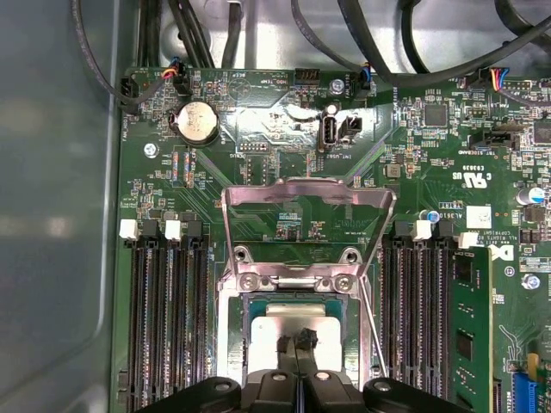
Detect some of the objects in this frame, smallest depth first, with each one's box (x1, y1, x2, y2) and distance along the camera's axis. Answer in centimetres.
black cable: [337, 0, 551, 88], 12.4 cm
black cable: [291, 0, 362, 71], 12.7 cm
black cable: [71, 0, 164, 105], 13.4 cm
black memory slot: [437, 239, 456, 399], 16.3 cm
black memory slot: [127, 243, 146, 413], 16.7 cm
silver capacitor: [516, 187, 545, 205], 16.8 cm
black memory slot: [166, 243, 187, 394], 16.8 cm
black memory slot: [416, 242, 431, 391], 16.9 cm
black memory slot: [188, 238, 208, 385], 16.9 cm
black memory slot: [379, 237, 395, 377], 17.1 cm
green motherboard: [111, 69, 551, 413], 17.6 cm
black cable: [401, 0, 430, 73], 18.4 cm
black cable: [179, 0, 215, 68], 18.7 cm
black cable: [168, 0, 202, 68], 18.7 cm
black cable: [221, 3, 242, 68], 19.1 cm
black cable: [147, 0, 160, 67], 19.3 cm
black cable: [137, 0, 148, 67], 19.3 cm

